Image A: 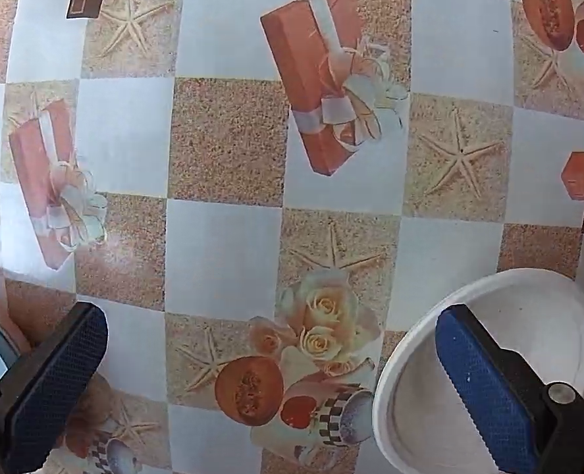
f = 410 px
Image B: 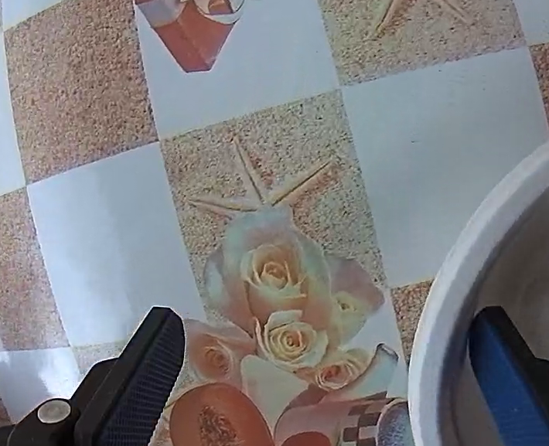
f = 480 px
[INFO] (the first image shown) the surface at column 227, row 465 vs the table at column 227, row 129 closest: The table at column 227, row 129.
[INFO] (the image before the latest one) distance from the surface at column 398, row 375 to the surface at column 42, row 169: 246 millimetres.
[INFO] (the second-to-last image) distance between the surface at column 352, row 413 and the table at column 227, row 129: 199 millimetres.
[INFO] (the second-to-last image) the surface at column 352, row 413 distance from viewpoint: 250 millimetres.
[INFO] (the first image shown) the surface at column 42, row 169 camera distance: 223 millimetres.
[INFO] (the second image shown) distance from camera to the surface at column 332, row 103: 152 millimetres.
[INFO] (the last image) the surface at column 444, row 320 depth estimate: 105 millimetres.
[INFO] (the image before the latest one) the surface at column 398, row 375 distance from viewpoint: 196 millimetres.
